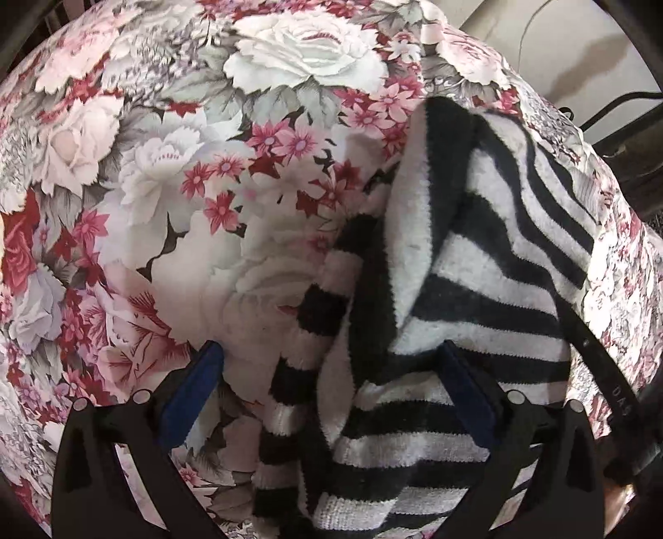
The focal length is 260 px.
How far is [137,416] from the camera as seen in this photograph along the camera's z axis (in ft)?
0.183

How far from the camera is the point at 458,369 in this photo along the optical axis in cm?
8.0

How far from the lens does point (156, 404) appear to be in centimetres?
6.4

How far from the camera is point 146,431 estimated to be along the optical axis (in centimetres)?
5.0
